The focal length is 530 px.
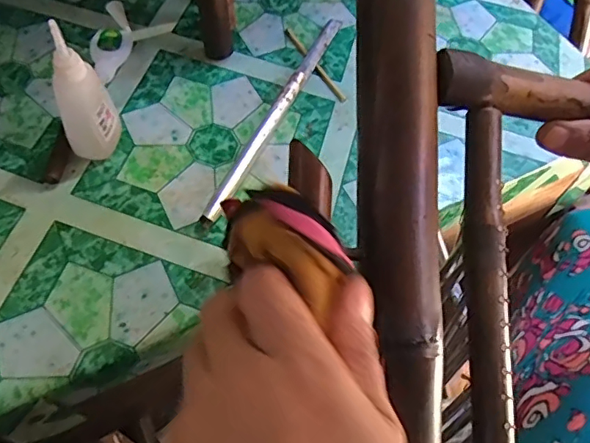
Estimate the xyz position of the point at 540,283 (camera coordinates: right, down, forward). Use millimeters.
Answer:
(238, 60, 510)

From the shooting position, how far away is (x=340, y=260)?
0.670 feet

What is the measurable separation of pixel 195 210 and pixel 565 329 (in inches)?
12.84

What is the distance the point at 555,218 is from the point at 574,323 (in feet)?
0.483

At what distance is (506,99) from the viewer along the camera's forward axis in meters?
0.265

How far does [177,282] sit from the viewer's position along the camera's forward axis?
0.343m

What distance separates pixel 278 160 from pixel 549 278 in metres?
0.295

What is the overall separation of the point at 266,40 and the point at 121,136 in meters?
0.159

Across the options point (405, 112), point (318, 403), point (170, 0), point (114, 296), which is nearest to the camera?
point (318, 403)

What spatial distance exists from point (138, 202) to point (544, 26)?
1.322 ft

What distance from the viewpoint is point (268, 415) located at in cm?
16.7

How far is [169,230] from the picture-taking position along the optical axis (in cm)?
36.2

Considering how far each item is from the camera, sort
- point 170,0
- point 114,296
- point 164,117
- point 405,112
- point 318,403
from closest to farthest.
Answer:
point 318,403 < point 405,112 < point 114,296 < point 164,117 < point 170,0

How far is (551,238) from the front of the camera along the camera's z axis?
543 millimetres

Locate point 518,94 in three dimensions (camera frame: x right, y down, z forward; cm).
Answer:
(11.2, -6.4, 26.4)

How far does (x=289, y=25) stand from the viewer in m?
0.483

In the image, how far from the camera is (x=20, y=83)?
43.0 cm

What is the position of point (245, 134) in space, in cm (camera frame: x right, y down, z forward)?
(-3.9, -6.8, 41.3)

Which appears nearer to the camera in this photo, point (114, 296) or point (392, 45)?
point (392, 45)

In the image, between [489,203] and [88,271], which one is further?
[88,271]

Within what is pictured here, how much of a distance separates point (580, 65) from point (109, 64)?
406 millimetres

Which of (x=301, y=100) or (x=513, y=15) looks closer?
(x=301, y=100)

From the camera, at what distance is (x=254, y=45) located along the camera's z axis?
467 millimetres
